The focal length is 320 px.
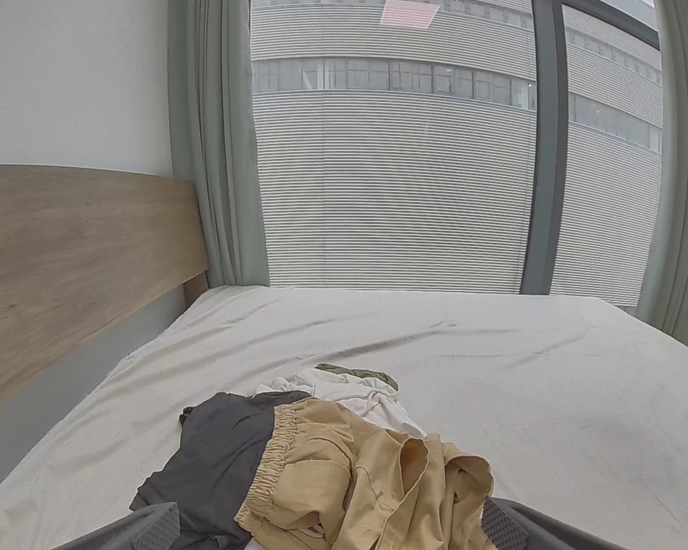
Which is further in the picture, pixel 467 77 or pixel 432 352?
pixel 467 77

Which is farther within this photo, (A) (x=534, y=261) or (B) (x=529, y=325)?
(A) (x=534, y=261)

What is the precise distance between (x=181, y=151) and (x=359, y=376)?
3.983ft

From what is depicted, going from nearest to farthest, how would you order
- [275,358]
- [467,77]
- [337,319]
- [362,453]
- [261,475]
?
[261,475] < [362,453] < [275,358] < [337,319] < [467,77]

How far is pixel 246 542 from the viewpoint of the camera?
25.6 cm

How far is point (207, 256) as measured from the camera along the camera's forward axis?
1.38m

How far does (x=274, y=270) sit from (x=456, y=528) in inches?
54.97

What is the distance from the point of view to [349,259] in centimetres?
157.7

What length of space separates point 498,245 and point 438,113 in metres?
0.70

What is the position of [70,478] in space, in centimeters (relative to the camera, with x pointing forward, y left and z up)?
(31.4, 40.1, -27.5)

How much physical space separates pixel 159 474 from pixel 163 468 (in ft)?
0.22

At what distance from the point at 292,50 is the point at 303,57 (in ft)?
0.21

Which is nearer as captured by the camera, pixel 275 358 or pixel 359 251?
pixel 275 358

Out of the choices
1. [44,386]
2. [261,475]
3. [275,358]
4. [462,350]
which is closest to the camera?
[261,475]

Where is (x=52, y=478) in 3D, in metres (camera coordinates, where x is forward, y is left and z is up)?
(0.301, 0.427, -0.274)

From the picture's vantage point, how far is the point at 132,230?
2.734ft

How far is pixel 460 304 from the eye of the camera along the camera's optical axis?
1.23m

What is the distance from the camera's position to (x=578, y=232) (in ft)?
4.99

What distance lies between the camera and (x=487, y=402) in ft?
1.92

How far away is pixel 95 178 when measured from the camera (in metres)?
0.69

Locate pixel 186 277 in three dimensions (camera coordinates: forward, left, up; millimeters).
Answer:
(1157, 590, 7)

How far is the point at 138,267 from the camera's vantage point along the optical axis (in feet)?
2.77

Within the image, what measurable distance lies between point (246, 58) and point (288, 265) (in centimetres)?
92.6
